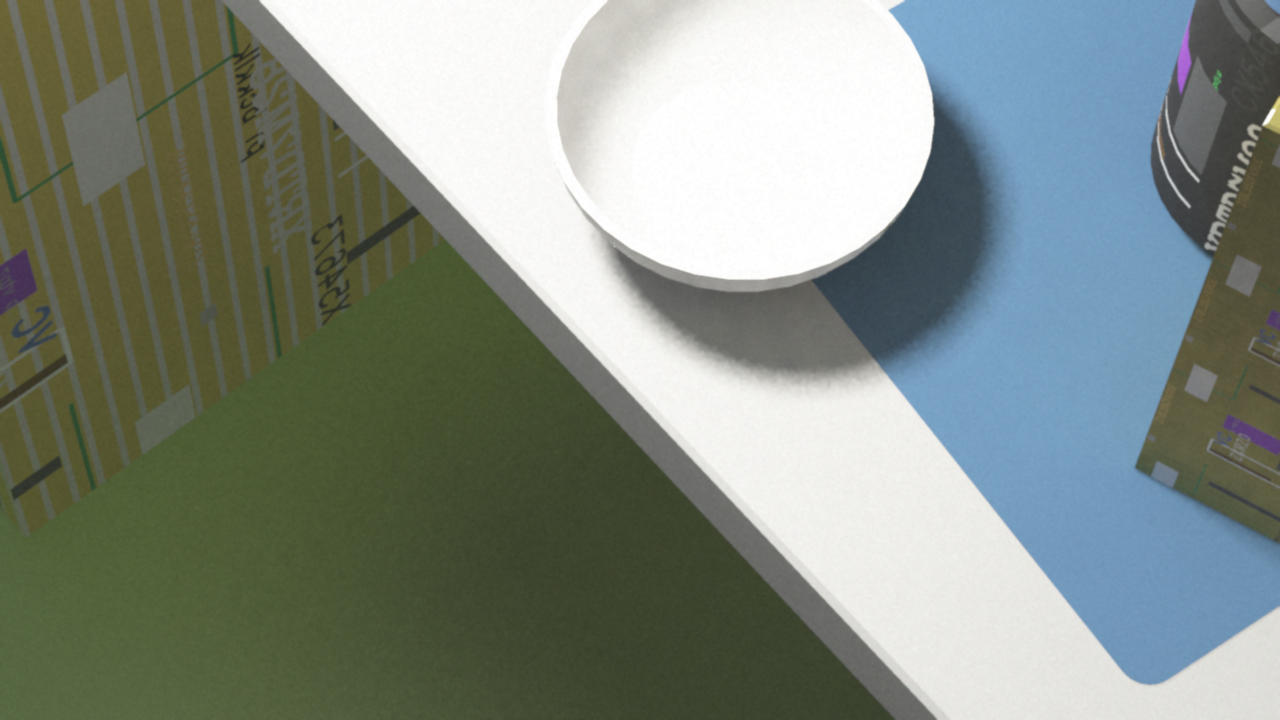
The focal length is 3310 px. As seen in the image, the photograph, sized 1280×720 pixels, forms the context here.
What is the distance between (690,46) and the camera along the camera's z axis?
0.971 meters

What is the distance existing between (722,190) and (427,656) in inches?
37.19

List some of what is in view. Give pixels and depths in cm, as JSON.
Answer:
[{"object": "bowl", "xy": [739, 133], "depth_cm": 96.6}]

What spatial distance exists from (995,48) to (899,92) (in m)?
0.052

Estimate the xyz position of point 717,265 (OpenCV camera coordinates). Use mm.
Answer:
(22, -27, 941)

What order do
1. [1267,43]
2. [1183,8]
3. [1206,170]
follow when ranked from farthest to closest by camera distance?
[1183,8]
[1206,170]
[1267,43]

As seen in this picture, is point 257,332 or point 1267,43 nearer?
point 1267,43

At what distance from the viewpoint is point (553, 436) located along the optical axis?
6.336 ft

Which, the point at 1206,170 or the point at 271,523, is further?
the point at 271,523

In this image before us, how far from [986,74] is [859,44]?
0.046 meters

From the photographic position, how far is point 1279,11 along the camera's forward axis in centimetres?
85.1

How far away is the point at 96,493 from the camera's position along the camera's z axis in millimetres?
1906

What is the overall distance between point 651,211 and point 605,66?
44mm

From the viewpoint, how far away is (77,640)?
6.114 feet

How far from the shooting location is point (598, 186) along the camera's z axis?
94.6cm

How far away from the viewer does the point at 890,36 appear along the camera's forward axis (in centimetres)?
94.7

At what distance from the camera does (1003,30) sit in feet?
3.249

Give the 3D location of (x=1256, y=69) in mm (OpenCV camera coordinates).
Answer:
(162, -76, 871)
